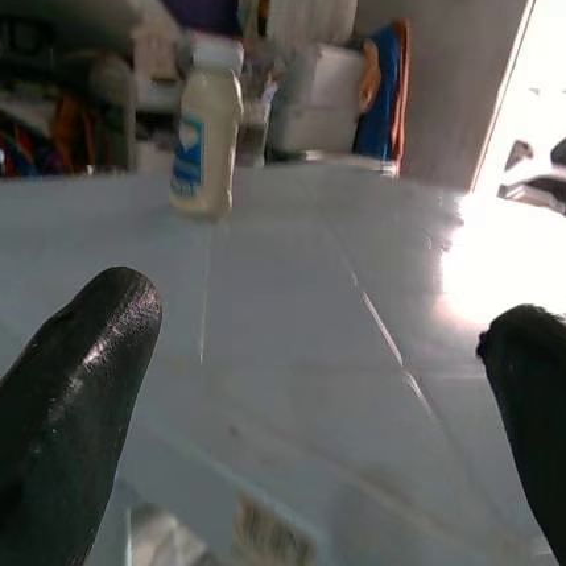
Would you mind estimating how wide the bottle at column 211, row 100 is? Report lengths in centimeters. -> Roughly 4.6 centimeters.
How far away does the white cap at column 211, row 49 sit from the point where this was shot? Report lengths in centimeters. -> It's roughly 41.5 centimeters from the lens.
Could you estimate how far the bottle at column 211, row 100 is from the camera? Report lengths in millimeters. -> Approximately 423 millimeters.
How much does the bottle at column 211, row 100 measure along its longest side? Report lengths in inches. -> It measures roughly 5.5 inches.
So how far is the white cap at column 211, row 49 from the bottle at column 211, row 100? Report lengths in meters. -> It comes to 0.038 meters.
